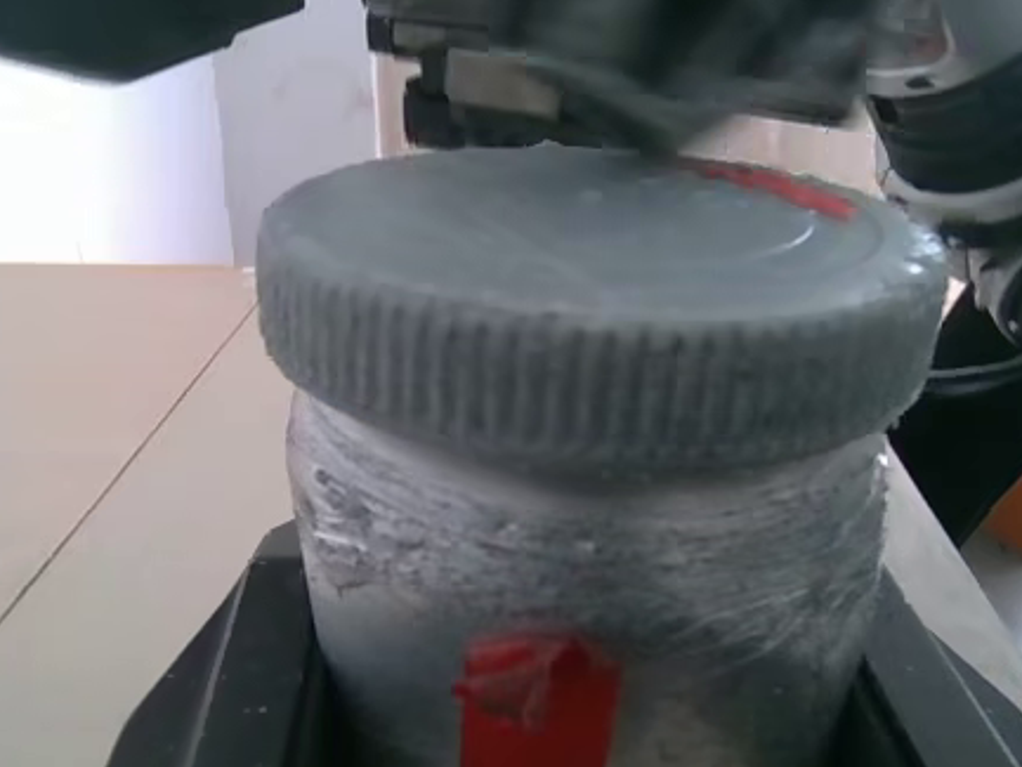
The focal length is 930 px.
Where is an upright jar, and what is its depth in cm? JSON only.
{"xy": [584, 664], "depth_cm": 5.8}
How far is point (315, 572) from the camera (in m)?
0.066
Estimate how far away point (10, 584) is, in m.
0.376
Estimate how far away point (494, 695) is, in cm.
5.9
